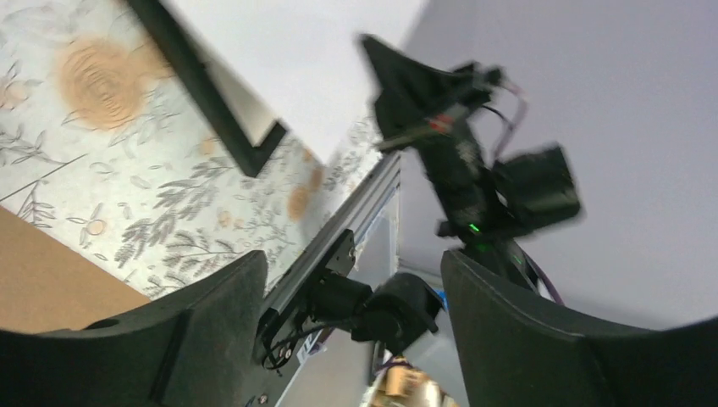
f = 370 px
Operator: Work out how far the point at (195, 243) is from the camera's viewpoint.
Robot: The estimated depth of the point at (195, 243) from the camera is 0.273 meters.
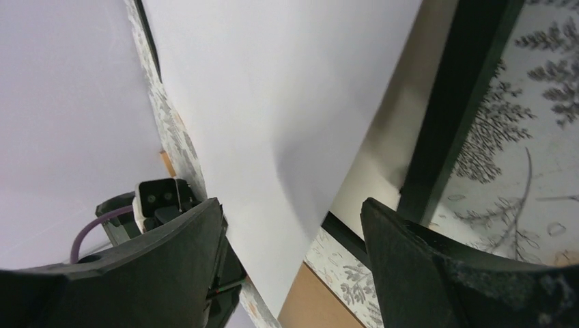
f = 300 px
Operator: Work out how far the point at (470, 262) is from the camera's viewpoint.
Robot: The estimated depth of the point at (470, 262) from the camera is 0.068 meters.
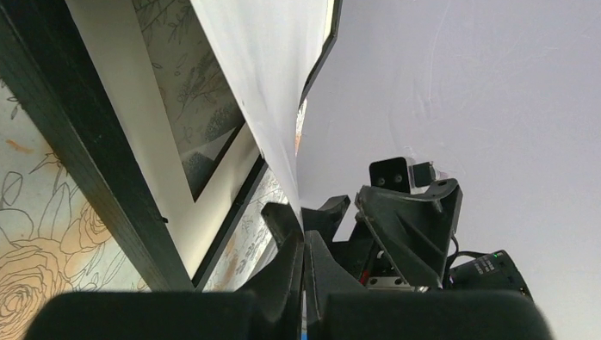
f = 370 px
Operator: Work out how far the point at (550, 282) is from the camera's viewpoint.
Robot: The estimated depth of the point at (550, 282) from the camera is 0.573 meters.
